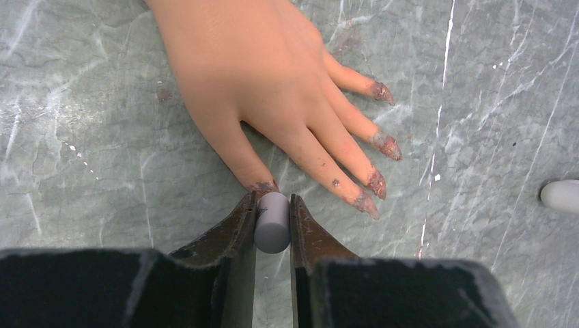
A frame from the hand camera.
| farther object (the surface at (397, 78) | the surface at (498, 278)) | the surface at (498, 278) |
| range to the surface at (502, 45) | 0.28 m |
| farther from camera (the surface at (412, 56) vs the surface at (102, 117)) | the surface at (412, 56) |
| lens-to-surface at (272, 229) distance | 0.12 m |
